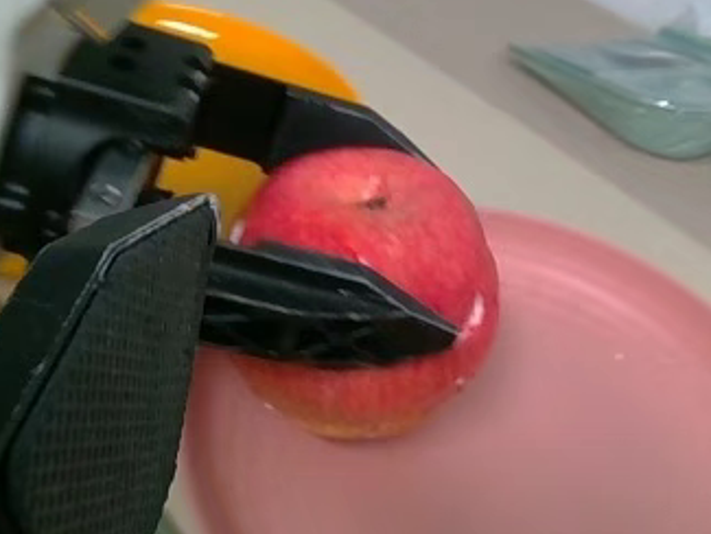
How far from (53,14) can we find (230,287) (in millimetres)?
66

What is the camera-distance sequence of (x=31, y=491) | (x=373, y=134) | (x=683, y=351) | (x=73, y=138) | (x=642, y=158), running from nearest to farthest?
(x=31, y=491) < (x=73, y=138) < (x=373, y=134) < (x=683, y=351) < (x=642, y=158)

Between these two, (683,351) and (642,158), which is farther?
(642,158)

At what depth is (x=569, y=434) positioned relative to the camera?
28.5cm

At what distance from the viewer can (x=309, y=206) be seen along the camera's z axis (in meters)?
0.209

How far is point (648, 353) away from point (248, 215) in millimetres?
180

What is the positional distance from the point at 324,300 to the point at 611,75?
0.366 m

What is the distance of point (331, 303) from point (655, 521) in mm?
142

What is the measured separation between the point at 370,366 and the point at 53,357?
145 millimetres

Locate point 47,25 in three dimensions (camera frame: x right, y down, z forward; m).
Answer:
(-0.063, -0.050, 0.178)

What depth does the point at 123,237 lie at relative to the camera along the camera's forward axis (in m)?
0.082

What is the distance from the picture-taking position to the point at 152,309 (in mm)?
84

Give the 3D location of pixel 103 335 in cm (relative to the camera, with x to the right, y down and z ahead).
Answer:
(-2.1, 0.6, 7.4)

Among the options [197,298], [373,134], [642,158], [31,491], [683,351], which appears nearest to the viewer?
[31,491]

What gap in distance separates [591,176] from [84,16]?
0.318 m

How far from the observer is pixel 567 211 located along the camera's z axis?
15.95 inches

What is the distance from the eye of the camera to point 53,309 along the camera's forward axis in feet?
0.236

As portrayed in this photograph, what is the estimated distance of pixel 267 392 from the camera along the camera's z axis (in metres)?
0.231

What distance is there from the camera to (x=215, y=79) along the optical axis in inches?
9.09

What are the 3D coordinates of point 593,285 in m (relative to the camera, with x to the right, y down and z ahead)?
(0.095, 0.007, 0.341)

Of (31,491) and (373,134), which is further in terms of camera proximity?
(373,134)

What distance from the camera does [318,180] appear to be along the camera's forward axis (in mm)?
214

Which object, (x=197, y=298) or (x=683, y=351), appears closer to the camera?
(x=197, y=298)
